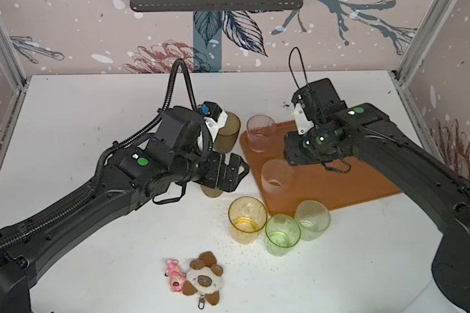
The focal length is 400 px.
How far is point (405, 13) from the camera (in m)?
1.100
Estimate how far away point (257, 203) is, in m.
0.869
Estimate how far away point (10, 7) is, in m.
1.074
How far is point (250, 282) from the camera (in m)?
0.848
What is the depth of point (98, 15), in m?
1.114
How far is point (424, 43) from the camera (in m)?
1.157
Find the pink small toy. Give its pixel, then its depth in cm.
(175, 276), 81.8 cm
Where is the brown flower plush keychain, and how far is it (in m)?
(204, 277), 0.820 m
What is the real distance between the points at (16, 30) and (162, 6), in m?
0.475
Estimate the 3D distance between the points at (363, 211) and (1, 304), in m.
0.803
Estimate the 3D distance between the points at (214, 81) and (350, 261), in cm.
61.4
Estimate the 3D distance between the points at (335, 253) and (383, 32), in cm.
65.0
